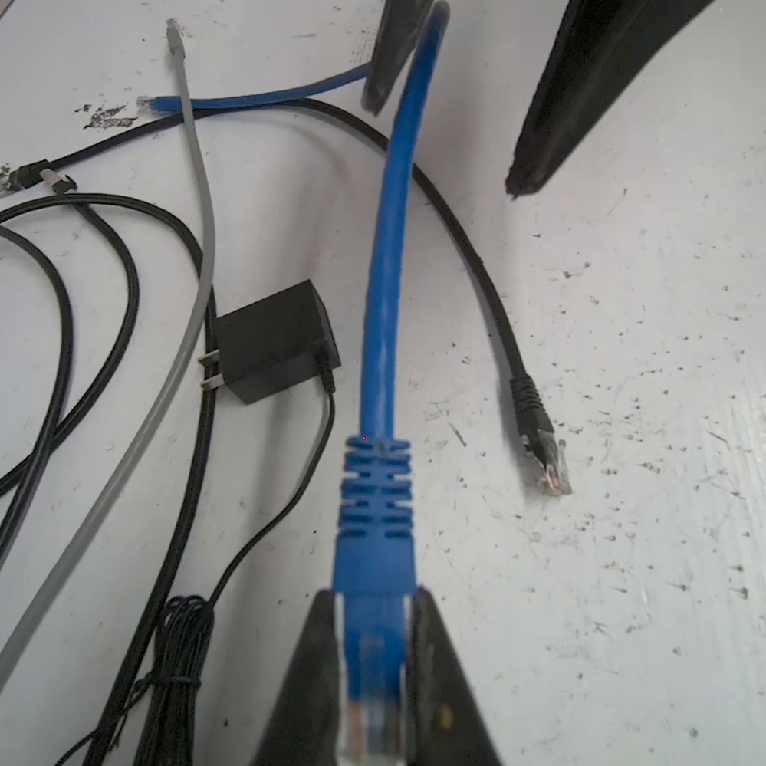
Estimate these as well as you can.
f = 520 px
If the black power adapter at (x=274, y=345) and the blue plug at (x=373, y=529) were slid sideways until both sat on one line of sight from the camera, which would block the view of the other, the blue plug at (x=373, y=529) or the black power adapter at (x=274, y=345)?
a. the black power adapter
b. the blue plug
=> b.
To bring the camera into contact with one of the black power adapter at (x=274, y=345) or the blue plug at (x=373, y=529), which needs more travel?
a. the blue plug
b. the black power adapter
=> b.
